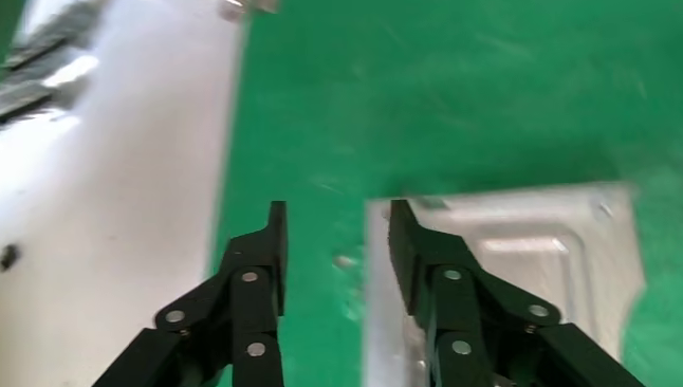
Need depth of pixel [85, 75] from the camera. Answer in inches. 20.7 in
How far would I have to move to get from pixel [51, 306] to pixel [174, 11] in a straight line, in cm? 34.4 cm
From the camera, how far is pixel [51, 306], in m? 0.420 m
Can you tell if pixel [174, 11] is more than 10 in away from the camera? yes
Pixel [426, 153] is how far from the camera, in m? 0.248 m
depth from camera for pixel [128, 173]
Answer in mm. 448 mm
